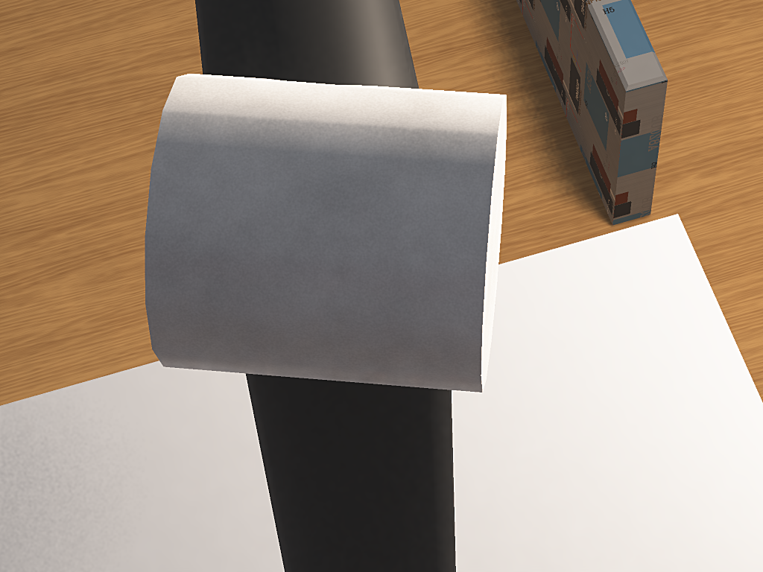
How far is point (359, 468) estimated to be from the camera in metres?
0.714

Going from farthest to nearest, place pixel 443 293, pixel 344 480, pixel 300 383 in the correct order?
pixel 344 480, pixel 300 383, pixel 443 293

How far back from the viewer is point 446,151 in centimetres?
61.0

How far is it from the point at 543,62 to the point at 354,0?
188.2cm

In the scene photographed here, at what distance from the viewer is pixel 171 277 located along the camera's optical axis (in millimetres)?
614

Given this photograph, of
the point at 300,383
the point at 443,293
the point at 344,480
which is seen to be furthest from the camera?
the point at 344,480

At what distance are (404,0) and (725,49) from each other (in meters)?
0.402

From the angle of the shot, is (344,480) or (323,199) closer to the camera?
(323,199)

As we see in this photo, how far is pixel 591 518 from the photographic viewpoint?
1.241 m

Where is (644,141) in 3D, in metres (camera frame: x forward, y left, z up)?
(2.297, -0.290, 0.159)

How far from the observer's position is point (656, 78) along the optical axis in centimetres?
220.4

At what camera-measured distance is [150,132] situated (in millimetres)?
2531

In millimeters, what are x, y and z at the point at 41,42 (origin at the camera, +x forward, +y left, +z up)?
(2608, 425, 305)

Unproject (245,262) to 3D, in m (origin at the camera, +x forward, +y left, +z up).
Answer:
(0.610, 0.040, 0.007)

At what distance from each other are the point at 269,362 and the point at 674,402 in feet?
2.228

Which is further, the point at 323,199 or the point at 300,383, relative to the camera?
the point at 300,383

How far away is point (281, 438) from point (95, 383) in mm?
604

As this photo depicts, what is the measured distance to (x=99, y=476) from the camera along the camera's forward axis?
1.268 metres

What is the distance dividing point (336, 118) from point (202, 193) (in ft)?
0.151

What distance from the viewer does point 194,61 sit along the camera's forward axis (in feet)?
8.472

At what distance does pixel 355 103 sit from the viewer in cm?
62.7

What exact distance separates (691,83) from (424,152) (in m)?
1.968

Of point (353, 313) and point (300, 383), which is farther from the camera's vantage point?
point (300, 383)
